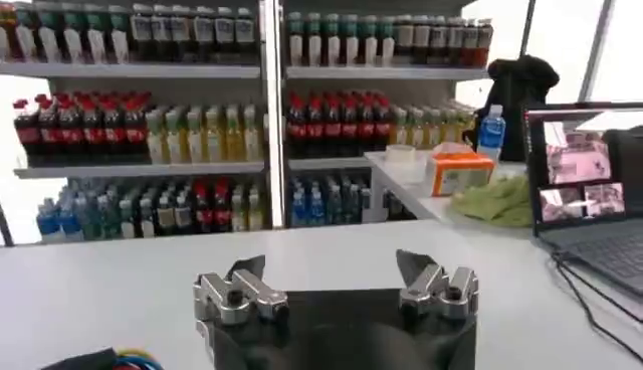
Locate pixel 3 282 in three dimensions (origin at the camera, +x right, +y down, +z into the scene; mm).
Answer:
(-459, 129, 470)

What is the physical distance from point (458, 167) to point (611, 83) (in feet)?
7.708

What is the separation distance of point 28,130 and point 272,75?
906 millimetres

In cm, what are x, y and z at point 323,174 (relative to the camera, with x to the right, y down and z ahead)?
(-1.2, -8.0, 159.9)

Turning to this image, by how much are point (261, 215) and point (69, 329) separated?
103.1 centimetres

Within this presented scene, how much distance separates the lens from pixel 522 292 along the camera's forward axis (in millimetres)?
470

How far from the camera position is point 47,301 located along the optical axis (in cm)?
43.4

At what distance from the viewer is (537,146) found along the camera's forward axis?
0.626 m

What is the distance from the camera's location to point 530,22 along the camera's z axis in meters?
1.262

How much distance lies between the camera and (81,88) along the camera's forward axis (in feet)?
4.774

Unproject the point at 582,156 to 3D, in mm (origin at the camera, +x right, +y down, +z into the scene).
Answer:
(505, -68, 647)

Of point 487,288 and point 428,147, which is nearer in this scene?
point 487,288

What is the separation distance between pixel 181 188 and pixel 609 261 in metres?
1.452

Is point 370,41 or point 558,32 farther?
point 558,32

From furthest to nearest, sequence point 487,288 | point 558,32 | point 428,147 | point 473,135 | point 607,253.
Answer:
point 558,32 > point 428,147 > point 473,135 > point 607,253 > point 487,288

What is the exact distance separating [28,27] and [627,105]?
1.727m

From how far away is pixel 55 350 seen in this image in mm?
358

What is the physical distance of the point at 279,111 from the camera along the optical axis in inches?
45.77

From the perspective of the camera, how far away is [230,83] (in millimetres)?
1575

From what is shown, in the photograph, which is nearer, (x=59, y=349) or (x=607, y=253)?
(x=59, y=349)

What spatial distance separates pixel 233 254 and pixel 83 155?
3.481 ft

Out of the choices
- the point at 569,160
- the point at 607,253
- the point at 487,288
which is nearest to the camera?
the point at 487,288

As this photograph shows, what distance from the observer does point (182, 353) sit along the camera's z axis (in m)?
0.357
